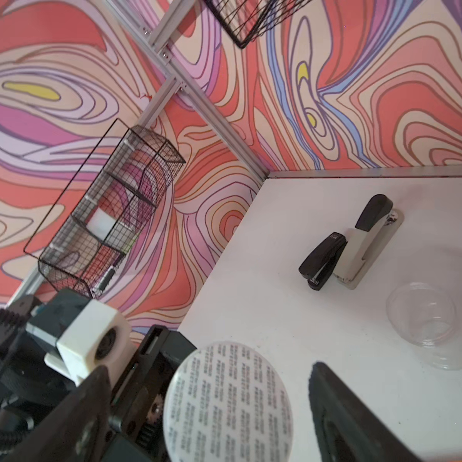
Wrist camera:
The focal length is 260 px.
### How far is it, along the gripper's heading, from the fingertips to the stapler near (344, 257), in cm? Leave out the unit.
31.6

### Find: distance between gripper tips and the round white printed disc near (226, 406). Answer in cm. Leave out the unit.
1.8

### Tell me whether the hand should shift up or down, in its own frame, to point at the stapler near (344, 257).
down

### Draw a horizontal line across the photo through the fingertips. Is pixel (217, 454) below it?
yes

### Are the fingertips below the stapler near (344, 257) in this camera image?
yes

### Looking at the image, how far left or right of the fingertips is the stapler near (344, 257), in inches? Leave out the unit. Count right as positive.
+8.8

